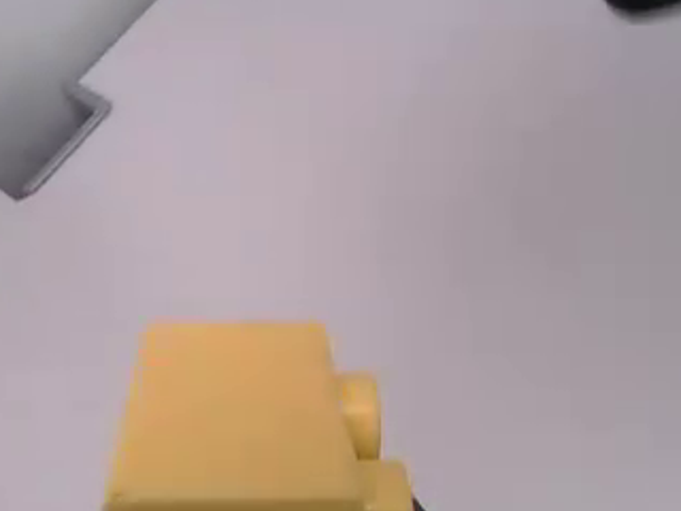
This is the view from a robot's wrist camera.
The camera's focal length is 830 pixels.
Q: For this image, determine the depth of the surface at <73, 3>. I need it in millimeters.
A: Approximately 410 millimeters.
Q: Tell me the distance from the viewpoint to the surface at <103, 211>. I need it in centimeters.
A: Approximately 36.7 centimeters.
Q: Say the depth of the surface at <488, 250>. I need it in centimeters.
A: Approximately 31.7 centimeters.
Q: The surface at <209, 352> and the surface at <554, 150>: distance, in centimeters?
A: Approximately 27.5 centimeters.
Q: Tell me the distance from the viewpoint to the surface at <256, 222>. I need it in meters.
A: Approximately 0.345 meters.
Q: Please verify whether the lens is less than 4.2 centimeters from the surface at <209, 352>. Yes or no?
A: No.
